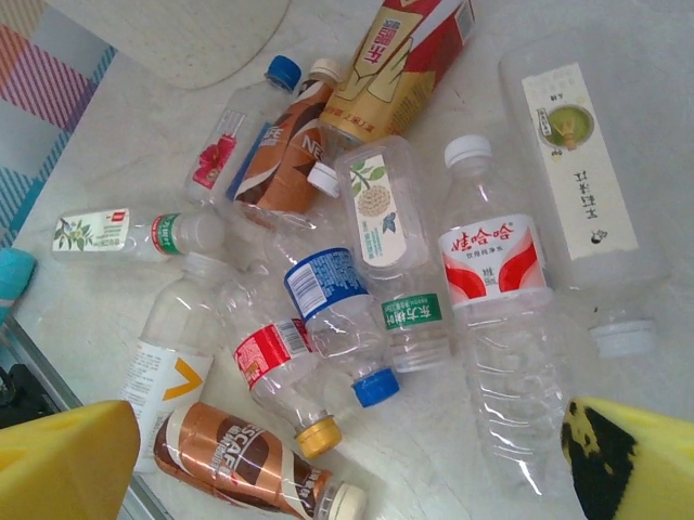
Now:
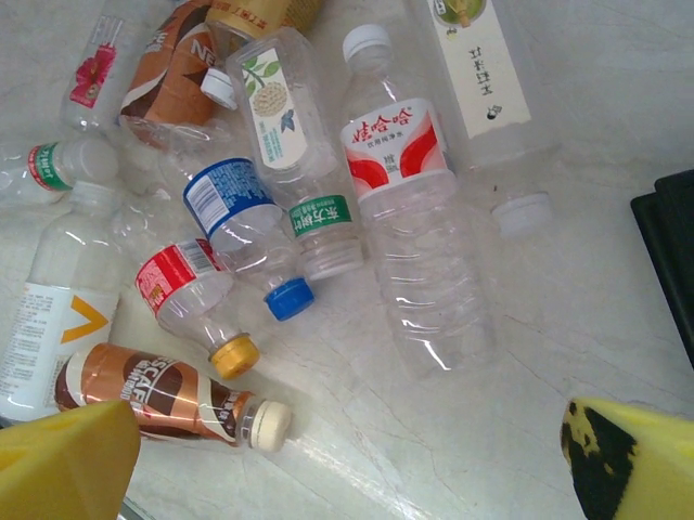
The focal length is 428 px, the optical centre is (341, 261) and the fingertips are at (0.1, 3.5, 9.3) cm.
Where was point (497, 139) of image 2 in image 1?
[600, 263]
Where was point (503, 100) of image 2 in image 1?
[609, 225]
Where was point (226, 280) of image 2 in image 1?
[315, 358]
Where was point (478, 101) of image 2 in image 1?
[582, 224]
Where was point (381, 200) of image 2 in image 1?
[476, 311]
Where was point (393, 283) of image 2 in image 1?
[483, 395]
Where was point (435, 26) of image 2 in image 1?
[540, 146]
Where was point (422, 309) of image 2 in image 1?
[512, 425]
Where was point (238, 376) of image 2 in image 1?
[319, 456]
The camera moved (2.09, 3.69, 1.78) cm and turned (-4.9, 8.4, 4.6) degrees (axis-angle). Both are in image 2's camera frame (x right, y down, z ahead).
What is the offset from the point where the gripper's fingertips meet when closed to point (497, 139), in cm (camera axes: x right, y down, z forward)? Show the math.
Match in image 1: (600, 263)
Lens distortion: small
With the camera's turn undone = (600, 263) rotated by (4.9, -8.4, -4.6) degrees = (520, 210)
Parallax in y = 210 - 139 = 71 px
Pixels from centre = 210 - 261 = -51 px
Depth = (focal length · move down - pixels from centre · move ahead) / parallax = (428 · 3.69 - (-51) · 1.78) / 71 = (1579.32 - (-90.78)) / 71 = 1670.1 / 71 = 23.5 cm
Right of the camera = (x - centre x) · depth / focal length = (497 - 341) · 23.5 / 428 = 8.6 cm
Down from the camera = (y - centre y) · depth / focal length = (139 - 261) · 23.5 / 428 = -6.7 cm
From the fingertips = (right, down, depth) - fingertips = (8.6, -6.7, 23.5) - (0.1, 3.5, 9.3) = (8.5, -10.2, 14.2) cm
Is that point where the fingertips would close? no
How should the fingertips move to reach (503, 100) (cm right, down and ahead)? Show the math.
Match in image 1: (609, 225)
Lens distortion: small
With the camera's turn undone = (609, 225) rotated by (4.9, -8.4, -4.6) degrees = (526, 174)
Parallax in y = 174 - 100 = 74 px
Pixels from centre = 174 - 261 = -87 px
Depth = (focal length · move down - pixels from centre · move ahead) / parallax = (428 · 3.69 - (-87) · 1.78) / 74 = (1579.32 - (-154.86)) / 74 = 1734.18 / 74 = 23.4 cm
Right of the camera ≈ 9.0 cm
Down from the camera ≈ -9.0 cm
From the fingertips = (right, down, depth) - fingertips = (9.0, -9.0, 23.4) - (0.1, 3.5, 9.3) = (8.9, -12.5, 14.1) cm
Is that point where the fingertips would close? no
